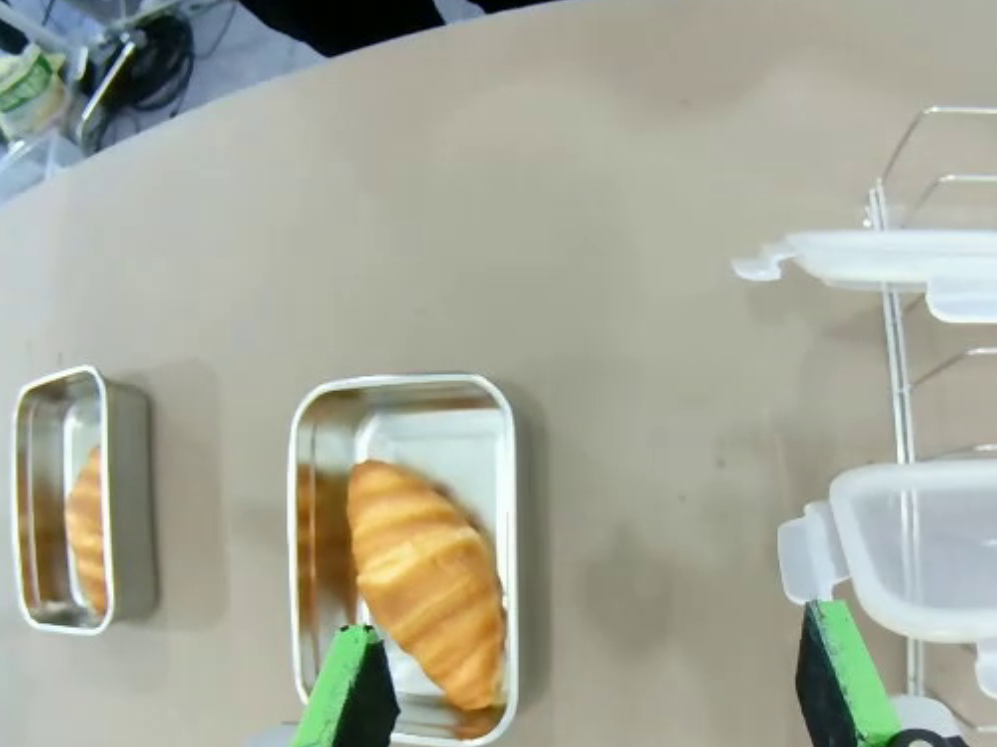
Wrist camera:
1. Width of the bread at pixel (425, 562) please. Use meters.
Something like 0.072 meters.
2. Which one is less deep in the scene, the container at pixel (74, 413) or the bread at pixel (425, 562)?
Going with the bread.
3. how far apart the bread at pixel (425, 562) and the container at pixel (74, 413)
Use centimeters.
36.3 centimeters
